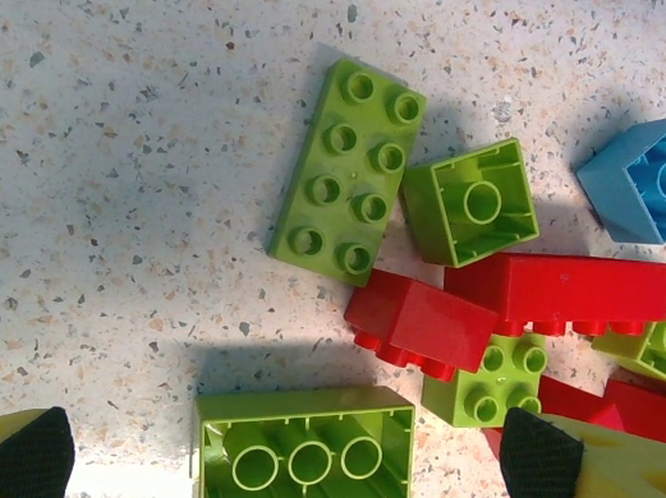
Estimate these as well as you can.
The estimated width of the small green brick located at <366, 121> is 32 mm.
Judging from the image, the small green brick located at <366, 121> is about 62 mm long.
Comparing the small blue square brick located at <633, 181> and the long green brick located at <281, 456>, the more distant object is the small blue square brick.
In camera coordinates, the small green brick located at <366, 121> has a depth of 150 mm.
